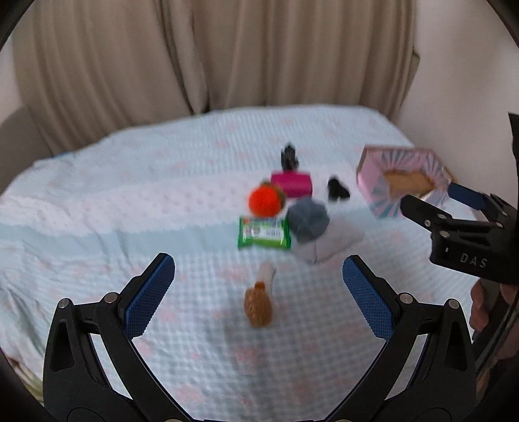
In a y-up frame laid over the photo, is the y component of the offset vector from the brown toy drumstick toward the magenta block at <291, 184> negative or positive?
A) positive
B) negative
Answer: A
Splitting the photo down the middle, which half would be wrong to throw away if the part of the light blue checked cover at <130, 201> is needed, left or right?
A) right
B) left
Answer: B
